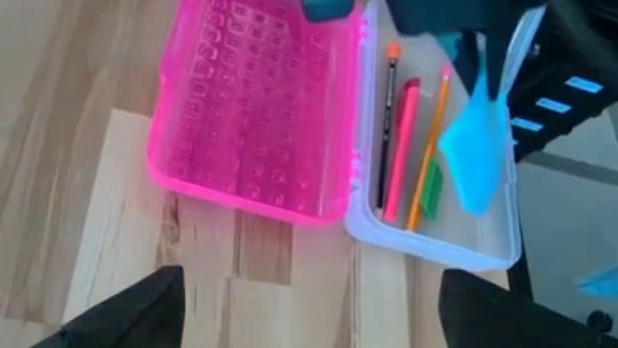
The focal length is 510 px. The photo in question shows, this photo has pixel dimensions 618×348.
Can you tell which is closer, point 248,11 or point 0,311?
point 0,311

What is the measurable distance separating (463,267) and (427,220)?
0.047 metres

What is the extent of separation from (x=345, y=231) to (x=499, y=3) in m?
0.182

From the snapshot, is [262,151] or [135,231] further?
[262,151]

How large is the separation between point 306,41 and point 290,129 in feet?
0.300

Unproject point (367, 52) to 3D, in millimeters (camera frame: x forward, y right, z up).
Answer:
(410, 46, 95)

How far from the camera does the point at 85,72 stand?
0.343 meters

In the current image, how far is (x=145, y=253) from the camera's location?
304 mm

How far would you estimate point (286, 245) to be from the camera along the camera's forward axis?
346 mm

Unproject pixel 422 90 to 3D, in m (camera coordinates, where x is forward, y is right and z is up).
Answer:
(0.464, 0.100, 0.074)

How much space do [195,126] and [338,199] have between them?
0.112 metres

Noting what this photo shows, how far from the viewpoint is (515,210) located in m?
0.391

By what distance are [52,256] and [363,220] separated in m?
0.192

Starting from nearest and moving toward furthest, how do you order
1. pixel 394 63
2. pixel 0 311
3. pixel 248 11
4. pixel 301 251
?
pixel 0 311, pixel 301 251, pixel 248 11, pixel 394 63

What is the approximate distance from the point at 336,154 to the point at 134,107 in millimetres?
146

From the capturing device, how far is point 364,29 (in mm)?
421

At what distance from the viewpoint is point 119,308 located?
8.0 cm

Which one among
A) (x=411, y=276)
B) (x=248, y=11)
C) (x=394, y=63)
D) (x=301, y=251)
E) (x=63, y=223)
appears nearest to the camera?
(x=63, y=223)

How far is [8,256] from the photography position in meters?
0.272

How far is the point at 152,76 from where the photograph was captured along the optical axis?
1.196 ft

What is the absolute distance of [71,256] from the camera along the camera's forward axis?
28.6 cm

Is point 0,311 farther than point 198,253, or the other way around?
point 198,253

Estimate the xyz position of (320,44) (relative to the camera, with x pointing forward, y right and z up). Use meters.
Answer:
(0.439, 0.009, 0.109)
